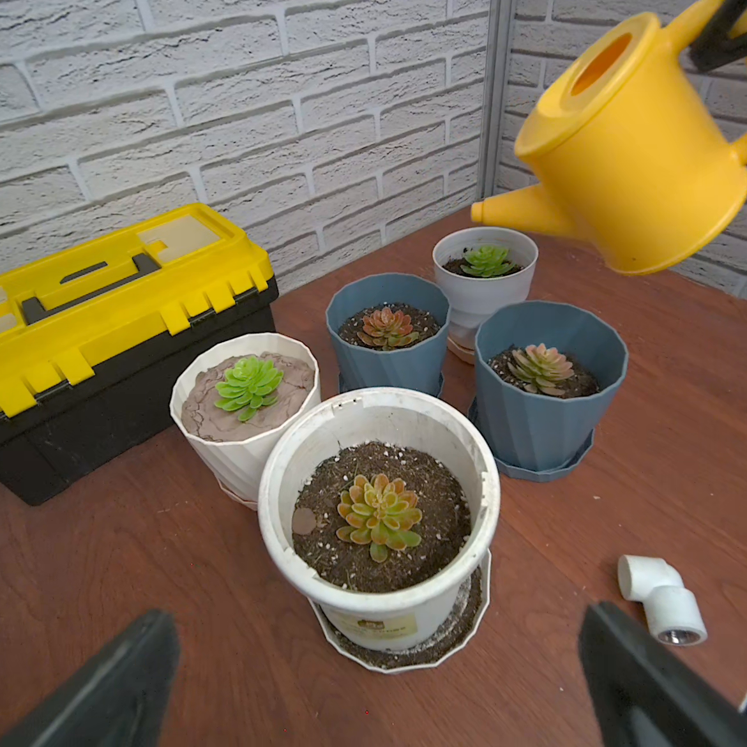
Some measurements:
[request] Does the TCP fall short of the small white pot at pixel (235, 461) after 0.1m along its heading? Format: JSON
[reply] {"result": true}
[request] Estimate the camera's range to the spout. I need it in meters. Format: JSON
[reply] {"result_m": 0.305}
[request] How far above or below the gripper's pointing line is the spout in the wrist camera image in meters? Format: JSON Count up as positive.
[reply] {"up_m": 0.048}
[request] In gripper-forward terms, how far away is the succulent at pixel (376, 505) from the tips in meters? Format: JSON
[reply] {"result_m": 0.176}
